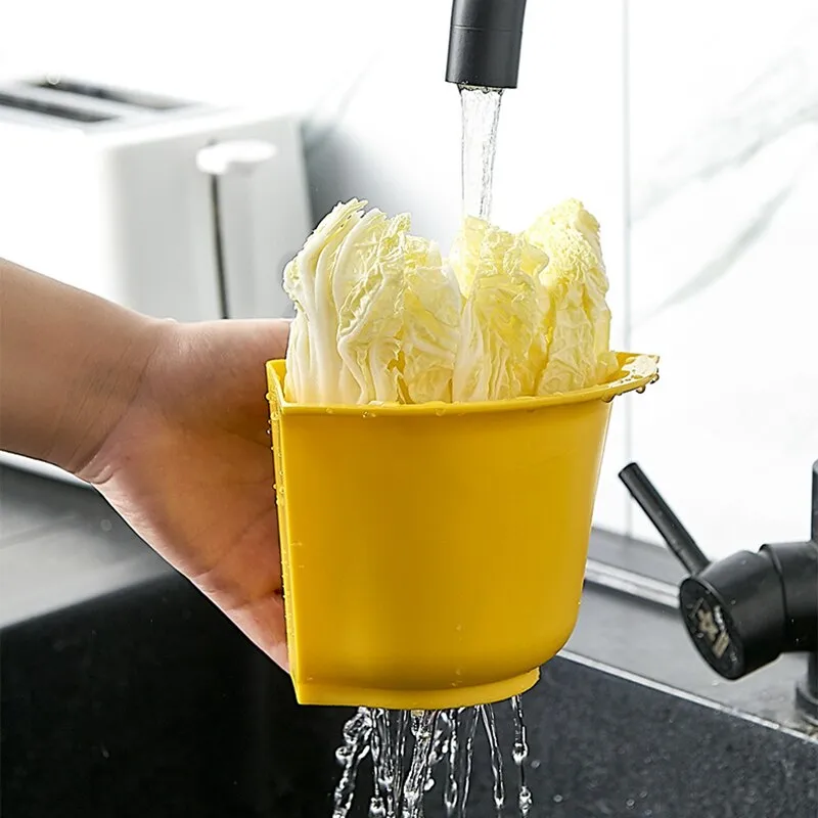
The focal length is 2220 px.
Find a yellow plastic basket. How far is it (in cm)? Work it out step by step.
Location: (436, 541)
Edges: (291, 654), (653, 360)
Size in the image = √((653 − 291)² + (654 − 360)²) = 466 px
True size ≈ 16.0 cm
Depth = focal length × true size ÷ size in the image = 2220 × 16.0 ÷ 466 = 76.2 cm
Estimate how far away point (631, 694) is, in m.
1.043
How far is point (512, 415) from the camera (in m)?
0.743
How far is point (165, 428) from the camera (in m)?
0.929
